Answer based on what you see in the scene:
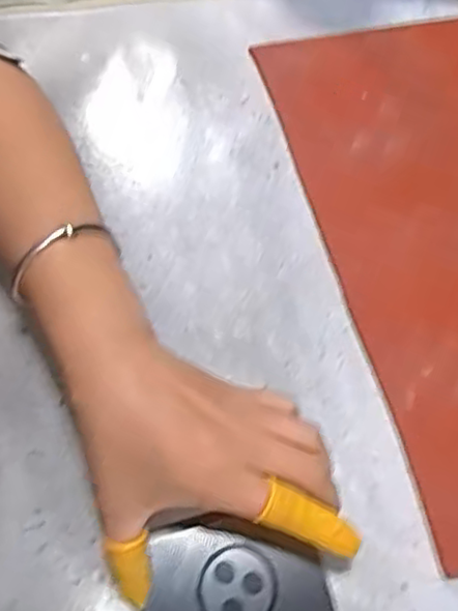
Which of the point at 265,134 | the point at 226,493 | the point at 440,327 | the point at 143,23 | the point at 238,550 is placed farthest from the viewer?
the point at 143,23

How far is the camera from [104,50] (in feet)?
1.696

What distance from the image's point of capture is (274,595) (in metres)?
0.348

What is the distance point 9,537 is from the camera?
1.166 ft

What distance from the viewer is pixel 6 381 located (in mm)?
391

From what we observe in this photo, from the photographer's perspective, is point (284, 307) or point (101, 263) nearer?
point (101, 263)

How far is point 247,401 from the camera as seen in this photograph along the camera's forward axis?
0.345 meters

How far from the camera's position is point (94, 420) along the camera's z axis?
0.324 m

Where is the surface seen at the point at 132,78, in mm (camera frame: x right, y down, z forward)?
(-76, -177, 507)

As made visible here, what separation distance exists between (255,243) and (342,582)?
0.654 feet

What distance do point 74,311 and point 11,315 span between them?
0.299 feet

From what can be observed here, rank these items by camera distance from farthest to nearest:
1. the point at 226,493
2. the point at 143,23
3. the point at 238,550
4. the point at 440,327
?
1. the point at 143,23
2. the point at 440,327
3. the point at 238,550
4. the point at 226,493

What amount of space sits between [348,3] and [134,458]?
1.416ft

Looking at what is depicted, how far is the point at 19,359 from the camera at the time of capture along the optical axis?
0.397 metres

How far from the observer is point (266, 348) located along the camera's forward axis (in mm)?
406

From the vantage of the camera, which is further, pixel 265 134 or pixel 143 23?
pixel 143 23

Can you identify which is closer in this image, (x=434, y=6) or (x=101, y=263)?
(x=101, y=263)

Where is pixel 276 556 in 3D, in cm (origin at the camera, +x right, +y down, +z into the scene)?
(2.4, 12.3, 35.2)

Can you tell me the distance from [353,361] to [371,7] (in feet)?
1.082

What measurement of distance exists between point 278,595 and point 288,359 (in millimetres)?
122

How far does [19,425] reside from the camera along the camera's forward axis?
1.248ft

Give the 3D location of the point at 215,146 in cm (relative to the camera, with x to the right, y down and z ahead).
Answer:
(-1.0, -11.6, 47.6)

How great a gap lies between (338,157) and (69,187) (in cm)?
20.2
